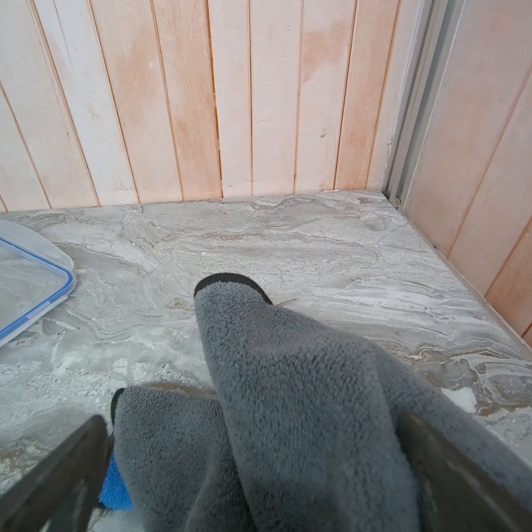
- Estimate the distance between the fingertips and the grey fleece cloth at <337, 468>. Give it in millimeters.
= 26
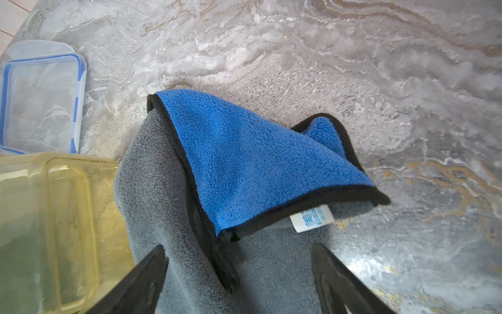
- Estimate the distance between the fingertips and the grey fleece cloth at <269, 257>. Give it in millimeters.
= 72
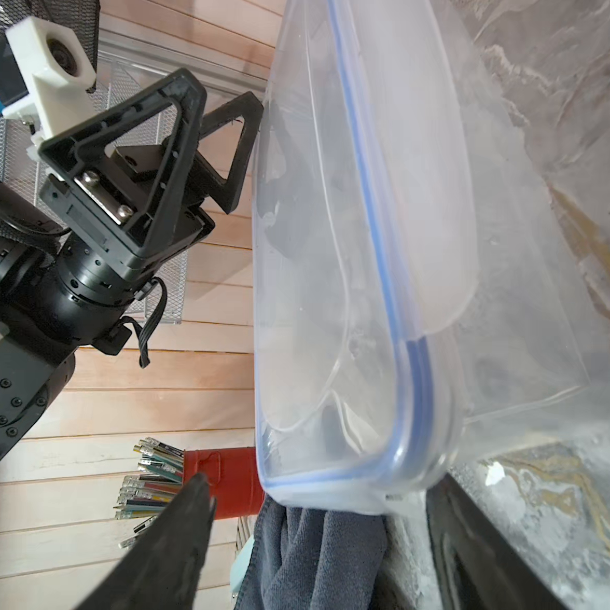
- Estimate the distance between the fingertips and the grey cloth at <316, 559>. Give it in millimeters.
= 159
